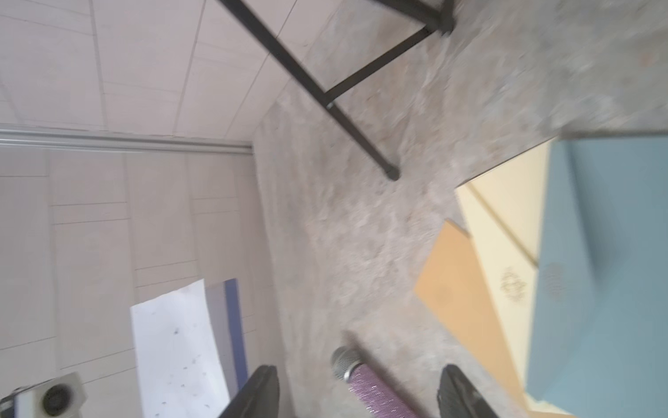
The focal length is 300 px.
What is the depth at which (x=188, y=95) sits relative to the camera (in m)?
0.65

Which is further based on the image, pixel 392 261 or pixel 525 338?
pixel 392 261

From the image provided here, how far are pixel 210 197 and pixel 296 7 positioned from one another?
529 mm

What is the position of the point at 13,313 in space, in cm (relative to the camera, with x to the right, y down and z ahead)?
(-61.6, 18.6, 62.0)

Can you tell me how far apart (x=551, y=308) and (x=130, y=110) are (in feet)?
2.60

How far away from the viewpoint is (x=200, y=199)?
83.1cm

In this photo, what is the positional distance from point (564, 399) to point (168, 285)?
78.5 centimetres

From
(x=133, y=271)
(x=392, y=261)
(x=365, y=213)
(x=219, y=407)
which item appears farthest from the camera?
(x=133, y=271)

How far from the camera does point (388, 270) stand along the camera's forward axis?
449 mm

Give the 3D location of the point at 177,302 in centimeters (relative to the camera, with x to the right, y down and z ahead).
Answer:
(-11.6, 6.5, 23.4)

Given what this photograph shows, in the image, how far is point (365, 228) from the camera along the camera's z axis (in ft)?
1.60

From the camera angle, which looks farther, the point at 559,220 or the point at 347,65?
the point at 347,65

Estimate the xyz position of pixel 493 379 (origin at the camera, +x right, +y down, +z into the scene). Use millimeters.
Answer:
(178, 176, 319)

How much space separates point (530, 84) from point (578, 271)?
0.16 metres

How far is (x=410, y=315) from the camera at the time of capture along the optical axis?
0.42 metres

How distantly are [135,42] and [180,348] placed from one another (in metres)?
0.48

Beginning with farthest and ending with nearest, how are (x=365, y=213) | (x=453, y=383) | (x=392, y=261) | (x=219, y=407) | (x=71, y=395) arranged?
(x=365, y=213) → (x=392, y=261) → (x=71, y=395) → (x=219, y=407) → (x=453, y=383)

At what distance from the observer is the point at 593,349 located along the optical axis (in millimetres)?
240

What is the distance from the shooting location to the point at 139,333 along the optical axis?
249 mm

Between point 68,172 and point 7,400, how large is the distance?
0.58 meters

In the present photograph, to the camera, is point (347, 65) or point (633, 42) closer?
point (633, 42)

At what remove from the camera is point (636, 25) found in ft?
0.68

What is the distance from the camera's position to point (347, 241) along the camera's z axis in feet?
1.74
